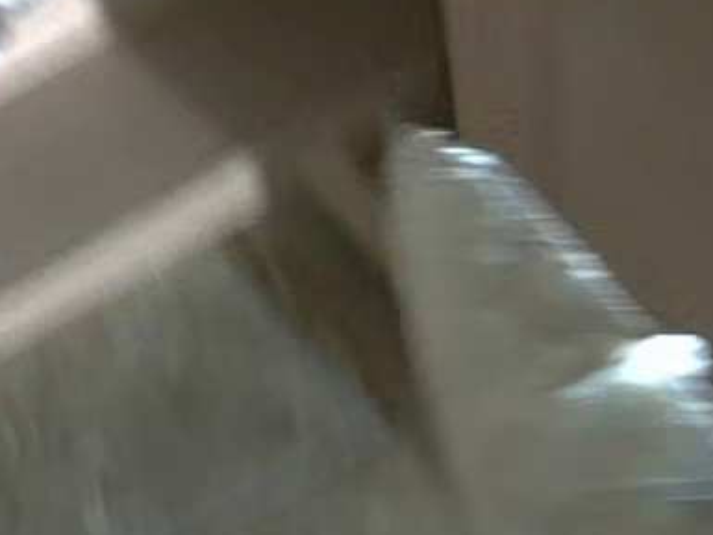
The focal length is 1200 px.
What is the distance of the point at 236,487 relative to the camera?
0.527 meters

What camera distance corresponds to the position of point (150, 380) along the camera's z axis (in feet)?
1.848

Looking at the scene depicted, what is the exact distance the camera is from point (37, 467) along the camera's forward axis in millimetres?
538

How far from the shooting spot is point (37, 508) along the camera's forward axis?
0.526 meters

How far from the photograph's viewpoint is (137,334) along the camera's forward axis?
0.581 metres
